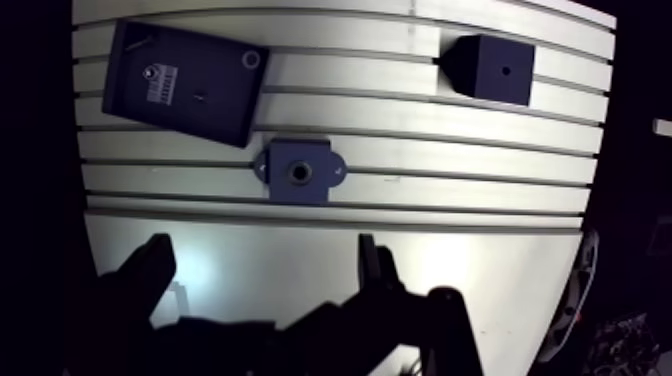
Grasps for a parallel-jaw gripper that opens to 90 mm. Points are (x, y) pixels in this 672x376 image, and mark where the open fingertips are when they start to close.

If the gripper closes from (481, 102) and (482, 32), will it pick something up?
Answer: Yes

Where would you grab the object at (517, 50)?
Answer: [[495, 33], [497, 104]]

